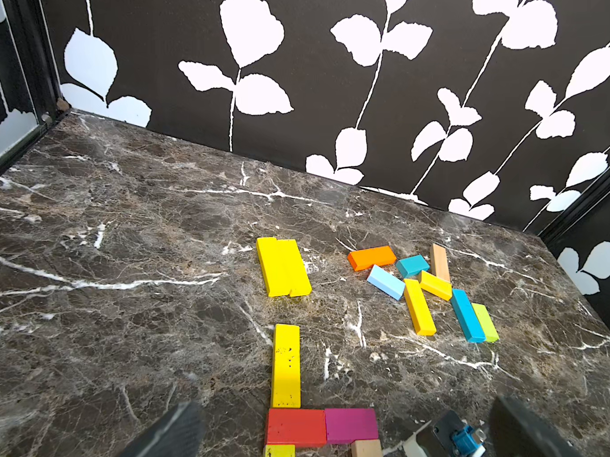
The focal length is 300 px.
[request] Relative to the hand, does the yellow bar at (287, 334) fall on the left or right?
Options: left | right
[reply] left
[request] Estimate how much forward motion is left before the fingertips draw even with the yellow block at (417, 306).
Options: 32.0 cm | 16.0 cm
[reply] 32.0 cm
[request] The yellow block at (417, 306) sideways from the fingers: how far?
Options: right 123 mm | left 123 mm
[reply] right 123 mm
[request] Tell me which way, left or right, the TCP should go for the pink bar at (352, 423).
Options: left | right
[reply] right
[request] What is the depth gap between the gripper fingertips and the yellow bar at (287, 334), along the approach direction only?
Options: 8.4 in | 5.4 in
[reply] 8.4 in
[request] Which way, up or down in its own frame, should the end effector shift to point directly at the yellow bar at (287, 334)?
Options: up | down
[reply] down
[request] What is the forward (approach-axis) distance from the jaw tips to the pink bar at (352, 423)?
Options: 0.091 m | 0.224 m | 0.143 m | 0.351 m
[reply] 0.143 m
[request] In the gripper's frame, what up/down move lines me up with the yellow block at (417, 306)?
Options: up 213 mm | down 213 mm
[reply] down 213 mm
